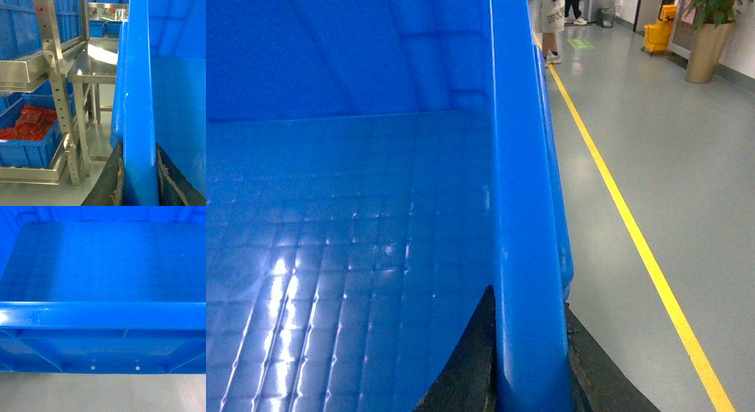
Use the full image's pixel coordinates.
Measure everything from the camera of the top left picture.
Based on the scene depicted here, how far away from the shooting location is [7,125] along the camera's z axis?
1.110m

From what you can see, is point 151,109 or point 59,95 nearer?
point 151,109

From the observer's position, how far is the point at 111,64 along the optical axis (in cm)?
90.4

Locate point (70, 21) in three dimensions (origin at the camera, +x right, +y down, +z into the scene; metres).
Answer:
(-0.186, -0.468, 1.051)

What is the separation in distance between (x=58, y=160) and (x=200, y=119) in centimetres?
84.3

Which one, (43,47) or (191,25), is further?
(43,47)

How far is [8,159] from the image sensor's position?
0.905 m

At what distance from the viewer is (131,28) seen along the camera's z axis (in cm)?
12.3

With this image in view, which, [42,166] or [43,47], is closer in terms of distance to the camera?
[43,47]

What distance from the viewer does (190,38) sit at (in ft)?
0.865

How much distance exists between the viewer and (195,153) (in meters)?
0.227

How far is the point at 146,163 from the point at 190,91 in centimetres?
23.5

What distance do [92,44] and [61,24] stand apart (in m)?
0.270

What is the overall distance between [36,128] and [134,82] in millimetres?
1103

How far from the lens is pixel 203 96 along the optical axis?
0.265 metres

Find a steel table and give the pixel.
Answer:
[94,62]

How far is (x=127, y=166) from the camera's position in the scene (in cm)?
7.6

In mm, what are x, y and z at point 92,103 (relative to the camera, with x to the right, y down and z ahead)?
(-90, 6, 1555)

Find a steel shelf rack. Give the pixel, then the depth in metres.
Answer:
(59, 85), 0.755 metres
